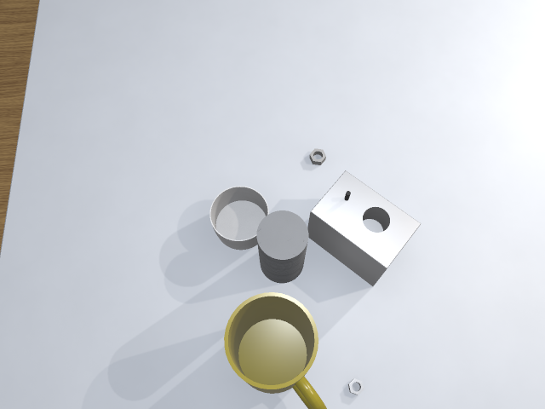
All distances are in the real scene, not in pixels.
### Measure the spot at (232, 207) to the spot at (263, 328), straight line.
5.3 inches

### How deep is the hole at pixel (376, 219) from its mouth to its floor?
1.3 inches

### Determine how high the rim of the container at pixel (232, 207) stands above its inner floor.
1.3 inches

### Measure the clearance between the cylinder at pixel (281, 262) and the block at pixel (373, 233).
0.6 inches

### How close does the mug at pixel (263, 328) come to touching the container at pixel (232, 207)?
2.8 inches

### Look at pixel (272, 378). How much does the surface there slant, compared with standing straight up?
90 degrees

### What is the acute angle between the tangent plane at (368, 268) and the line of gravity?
0 degrees

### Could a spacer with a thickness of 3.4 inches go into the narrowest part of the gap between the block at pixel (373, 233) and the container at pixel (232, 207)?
no

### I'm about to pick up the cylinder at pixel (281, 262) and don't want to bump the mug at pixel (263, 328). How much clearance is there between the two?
1.4 inches

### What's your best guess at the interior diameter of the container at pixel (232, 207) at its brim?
2.3 inches

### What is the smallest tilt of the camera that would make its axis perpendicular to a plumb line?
68 degrees

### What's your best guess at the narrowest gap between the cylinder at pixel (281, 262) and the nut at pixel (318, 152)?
3.8 inches

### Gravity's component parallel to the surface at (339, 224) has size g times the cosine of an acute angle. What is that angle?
90 degrees

